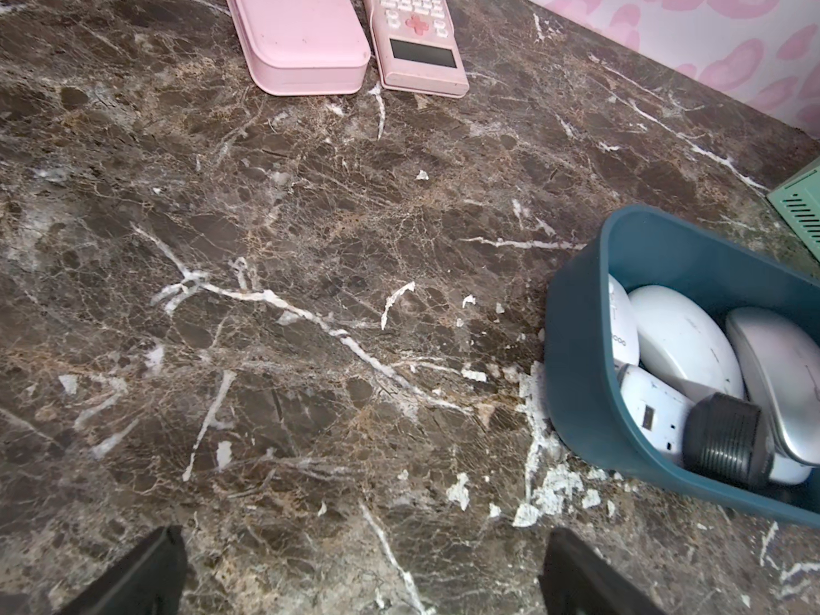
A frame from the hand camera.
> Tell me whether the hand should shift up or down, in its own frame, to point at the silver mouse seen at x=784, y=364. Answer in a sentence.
Move the gripper down.
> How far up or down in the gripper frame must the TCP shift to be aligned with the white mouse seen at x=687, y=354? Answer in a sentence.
Move the gripper 4.1 cm down.
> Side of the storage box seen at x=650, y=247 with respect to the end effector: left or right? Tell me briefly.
right
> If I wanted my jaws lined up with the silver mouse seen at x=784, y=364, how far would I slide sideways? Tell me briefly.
Something like 29.7 cm to the right.
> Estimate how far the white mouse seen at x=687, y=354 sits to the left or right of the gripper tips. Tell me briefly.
From here, 22.6 cm to the right.
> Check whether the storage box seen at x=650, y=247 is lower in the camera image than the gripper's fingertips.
No.
